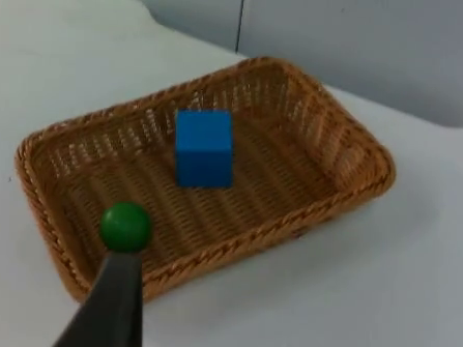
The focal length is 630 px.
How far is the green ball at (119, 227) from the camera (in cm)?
52.9
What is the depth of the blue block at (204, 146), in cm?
59.6
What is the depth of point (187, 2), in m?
0.778
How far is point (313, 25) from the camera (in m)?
0.702
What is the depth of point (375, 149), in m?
0.555
